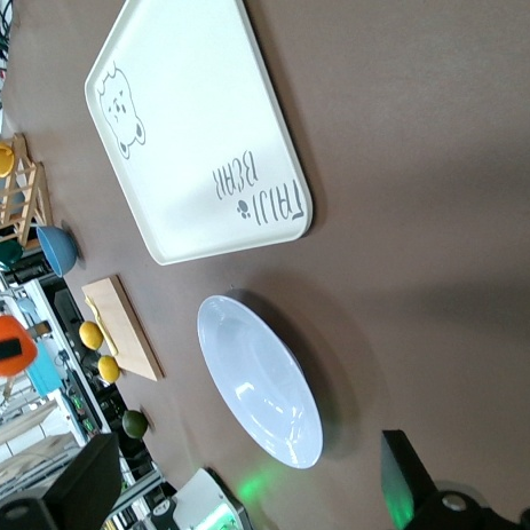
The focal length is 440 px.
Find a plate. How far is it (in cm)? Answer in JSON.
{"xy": [259, 378], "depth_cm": 55.8}
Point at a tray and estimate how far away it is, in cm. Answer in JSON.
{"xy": [182, 103], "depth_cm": 44.4}
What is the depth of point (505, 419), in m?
0.295
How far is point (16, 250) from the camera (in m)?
1.189
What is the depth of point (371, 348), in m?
0.375
